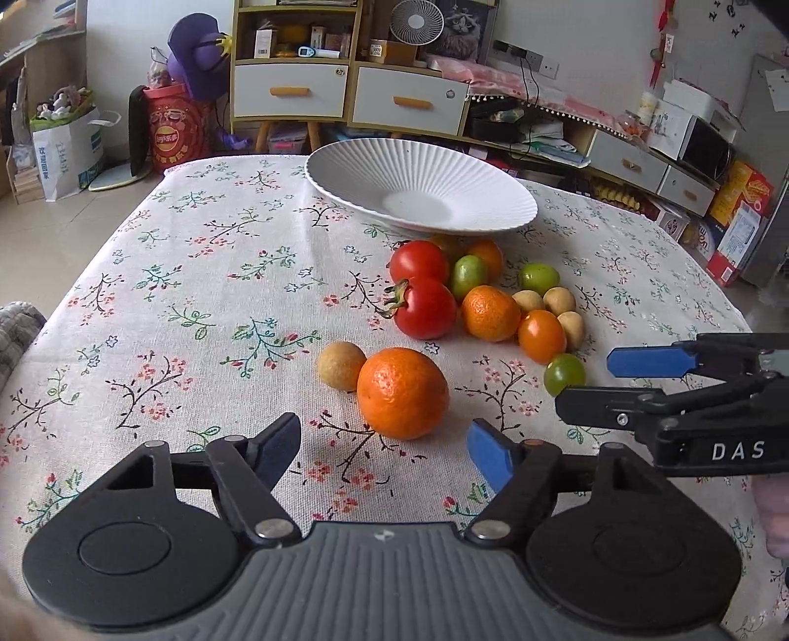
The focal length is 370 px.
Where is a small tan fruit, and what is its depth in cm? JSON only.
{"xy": [340, 366], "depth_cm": 17.0}
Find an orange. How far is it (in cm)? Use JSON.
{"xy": [402, 393], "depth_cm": 14.6}
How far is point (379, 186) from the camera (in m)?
0.328
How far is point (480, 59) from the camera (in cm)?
105.8
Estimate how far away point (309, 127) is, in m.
1.027
